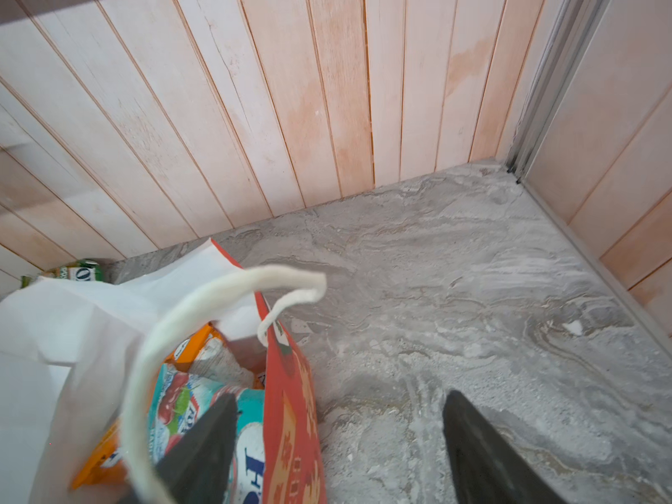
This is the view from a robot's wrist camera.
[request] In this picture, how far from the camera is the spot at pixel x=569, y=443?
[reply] 297mm, roughly.
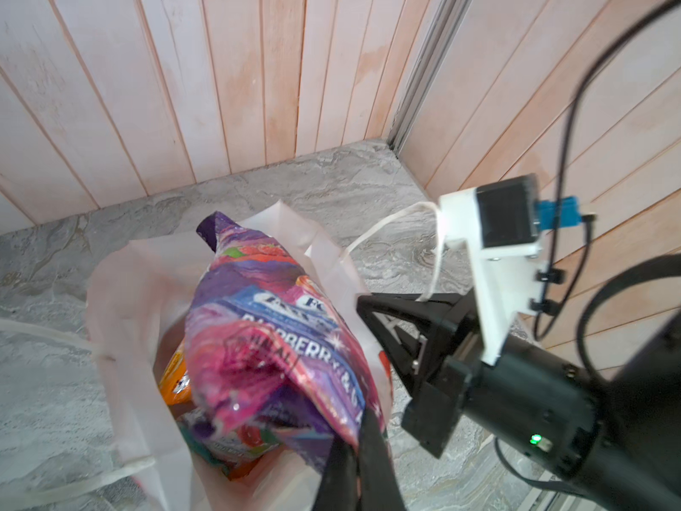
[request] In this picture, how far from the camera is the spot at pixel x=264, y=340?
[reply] 84mm, roughly.
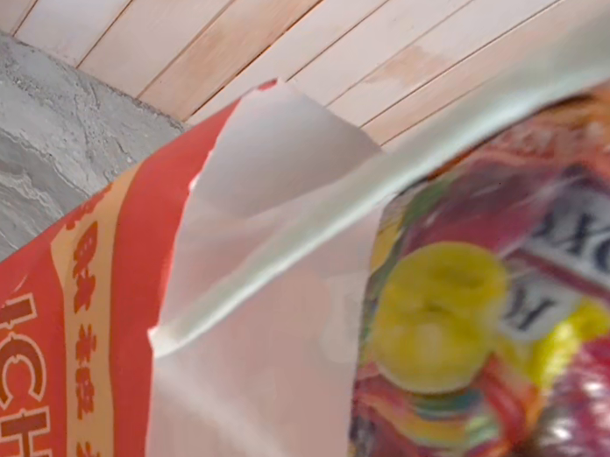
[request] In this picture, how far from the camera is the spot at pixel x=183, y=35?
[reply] 528mm, roughly.
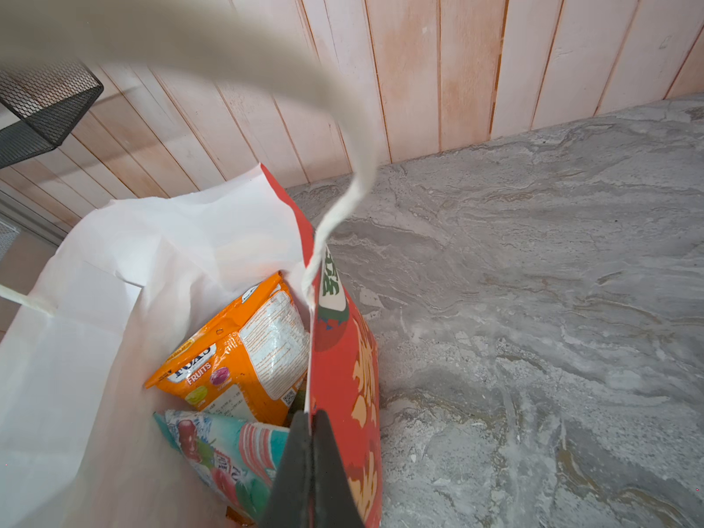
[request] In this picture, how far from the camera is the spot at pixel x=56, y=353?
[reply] 146mm, roughly.
